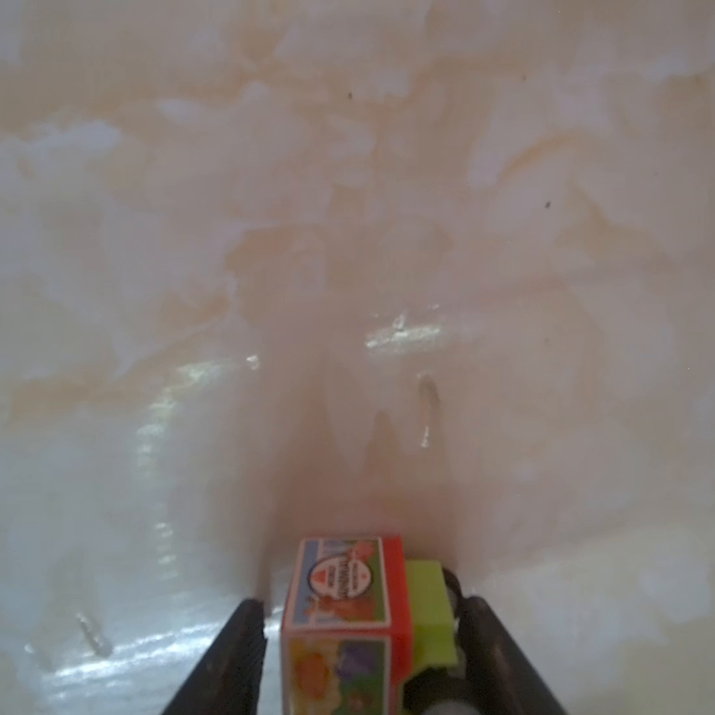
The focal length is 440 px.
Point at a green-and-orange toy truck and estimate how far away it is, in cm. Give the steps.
Position in the image: (382, 712)
Edge pixels: (282, 663), (459, 656)
Size in the image = sqrt((459 - 282)^2 + (663 - 656)^2) = 177 px
True size ≈ 3.1 cm
Distance from the camera = focal length * true size / size in the image = 440 * 3.1 / 177 = 7.7 cm
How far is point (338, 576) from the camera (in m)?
0.085
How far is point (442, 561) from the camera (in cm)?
10.4
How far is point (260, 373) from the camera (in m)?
0.092
